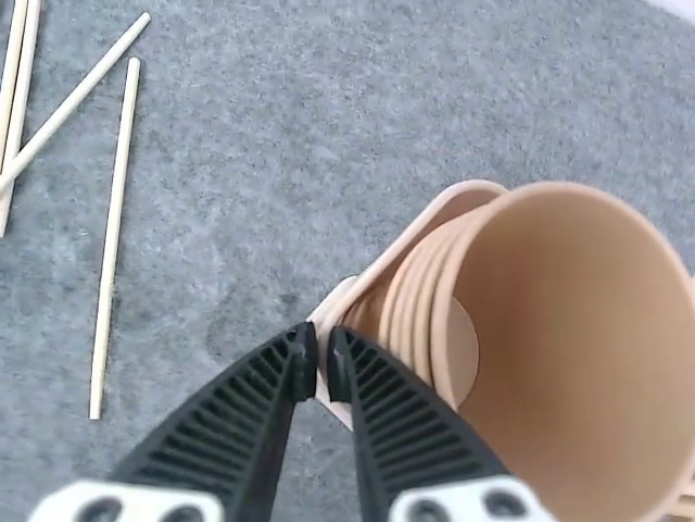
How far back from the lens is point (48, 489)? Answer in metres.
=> 0.232 m
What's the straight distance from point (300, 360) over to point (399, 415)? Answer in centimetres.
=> 3.2 cm
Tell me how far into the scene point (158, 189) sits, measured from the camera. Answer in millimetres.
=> 268 mm
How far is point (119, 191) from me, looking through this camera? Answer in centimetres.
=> 26.2 cm
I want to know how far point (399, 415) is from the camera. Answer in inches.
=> 3.9 in
